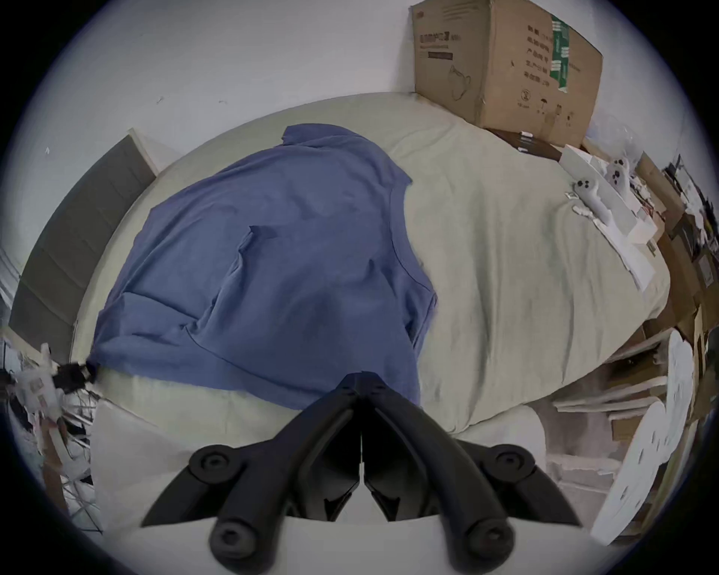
Question: How far does the point at <372, 262> lie from the point of view of this shot?
A: 2 inches B: 4 inches C: 8 inches
Answer: C

Question: When you look at this photo, can you tell me which of the two, the point at <375, 108> or the point at <386, 367>, is positioned farther away from the camera that took it?
A: the point at <375, 108> B: the point at <386, 367>
Answer: A

Question: Say the depth of the point at <226, 402>.
A: 21 inches B: 39 inches C: 11 inches D: 6 inches
Answer: D

Question: Measure the straight-line distance from the point at <226, 402> to the point at <375, 108>.
A: 53 inches B: 90 inches C: 32 inches D: 19 inches
Answer: C

Question: how far the point at <485, 277> from the point at <231, 425>
A: 7 inches B: 25 inches C: 11 inches D: 17 inches
Answer: C

Question: Range to the point at <485, 277>?
A: 5 inches B: 7 inches C: 4 inches D: 11 inches
Answer: B

Question: What depth would a depth sensor at the camera report for the point at <231, 425>?
A: 12 inches B: 8 inches C: 6 inches
Answer: C

